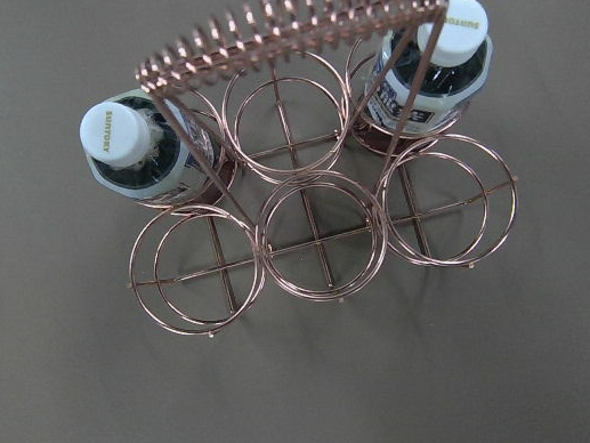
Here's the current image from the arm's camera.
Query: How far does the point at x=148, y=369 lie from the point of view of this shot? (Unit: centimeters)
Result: Roughly 45.9 cm from the viewpoint.
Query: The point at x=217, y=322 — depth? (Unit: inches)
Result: It's about 17.9 in away.
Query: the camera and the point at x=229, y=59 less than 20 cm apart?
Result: Yes.
